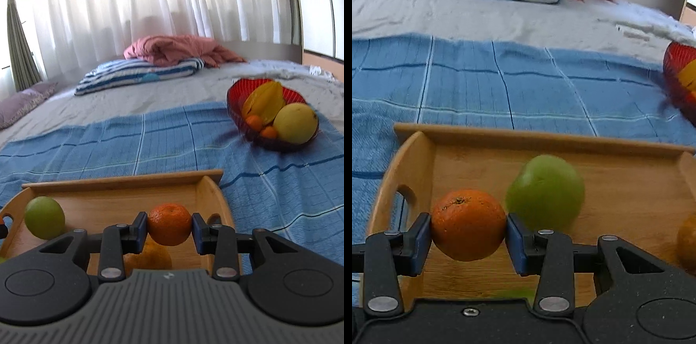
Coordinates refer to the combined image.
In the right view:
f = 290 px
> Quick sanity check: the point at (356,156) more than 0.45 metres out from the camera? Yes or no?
no
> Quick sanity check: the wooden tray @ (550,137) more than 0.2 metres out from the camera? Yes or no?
yes
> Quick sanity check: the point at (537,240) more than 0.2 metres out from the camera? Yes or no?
no
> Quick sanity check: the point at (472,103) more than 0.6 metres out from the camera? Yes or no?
no
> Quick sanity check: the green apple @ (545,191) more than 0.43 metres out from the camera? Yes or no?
no
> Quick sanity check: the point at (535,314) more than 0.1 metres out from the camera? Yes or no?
no
